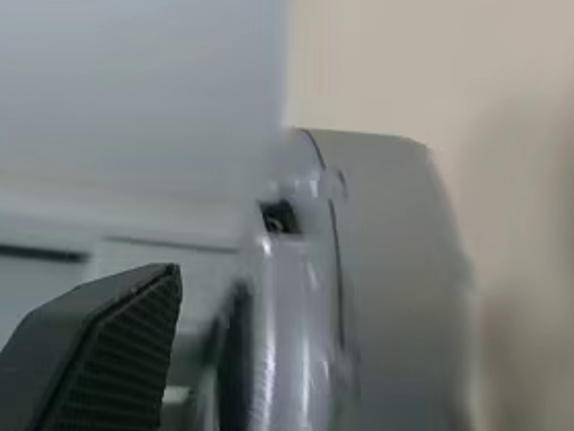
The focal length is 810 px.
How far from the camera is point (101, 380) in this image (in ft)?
0.251

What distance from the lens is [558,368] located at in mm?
237

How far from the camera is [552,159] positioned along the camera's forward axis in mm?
251

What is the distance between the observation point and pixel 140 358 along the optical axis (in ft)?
0.290

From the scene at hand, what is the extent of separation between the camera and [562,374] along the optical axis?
0.771 ft

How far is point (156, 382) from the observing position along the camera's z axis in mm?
94

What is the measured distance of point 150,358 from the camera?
93 millimetres

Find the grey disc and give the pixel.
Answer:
(361, 362)
